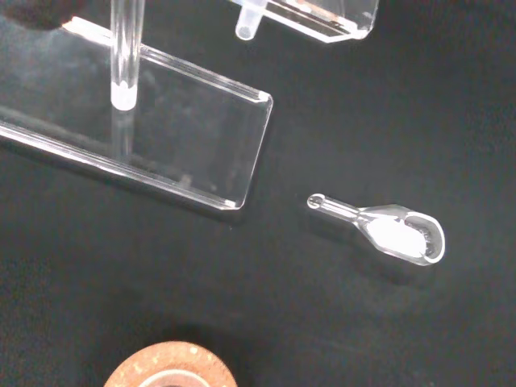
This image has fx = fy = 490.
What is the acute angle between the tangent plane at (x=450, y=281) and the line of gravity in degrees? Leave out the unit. 90
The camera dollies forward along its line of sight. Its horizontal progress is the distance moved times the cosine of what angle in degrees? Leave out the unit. 66
